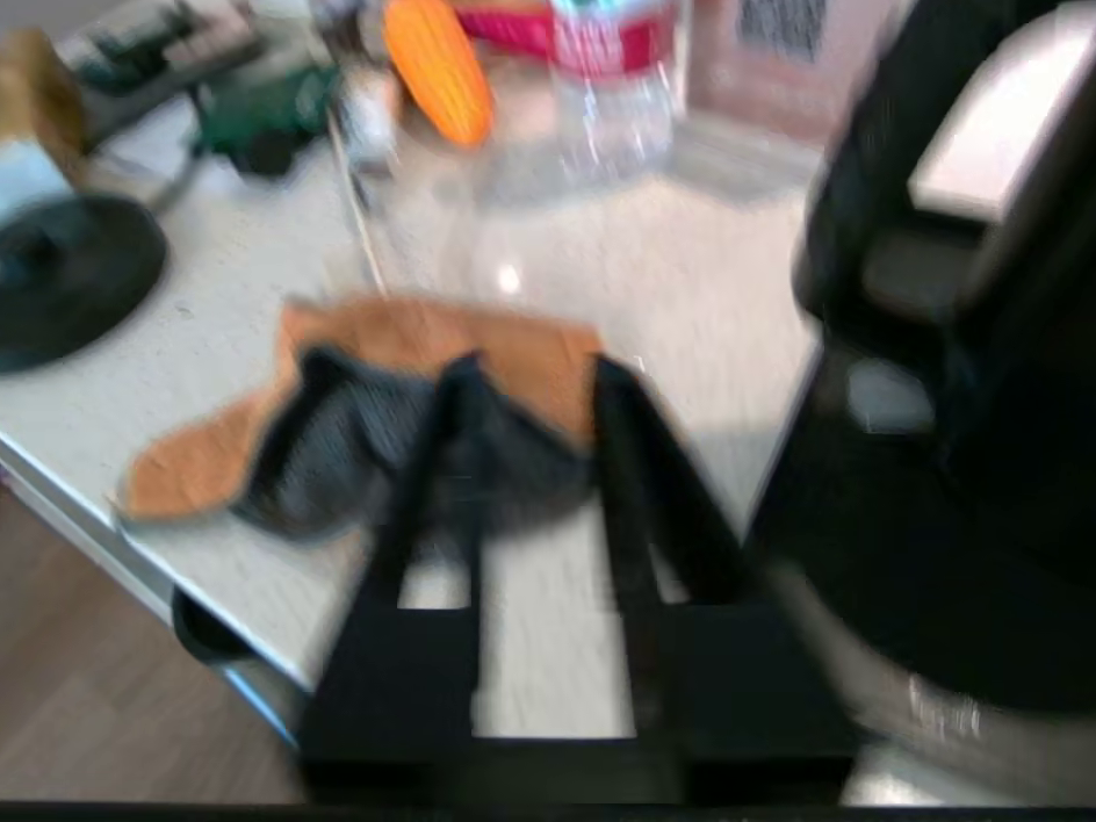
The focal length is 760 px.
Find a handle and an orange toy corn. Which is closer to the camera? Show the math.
Handle: at (964, 28), depth: about 18.5 cm
Orange toy corn: at (432, 53), depth: about 45.3 cm
Depths: 18.5 < 45.3
Answer: handle
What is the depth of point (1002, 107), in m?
0.395
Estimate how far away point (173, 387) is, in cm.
37.1
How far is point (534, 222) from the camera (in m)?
0.403
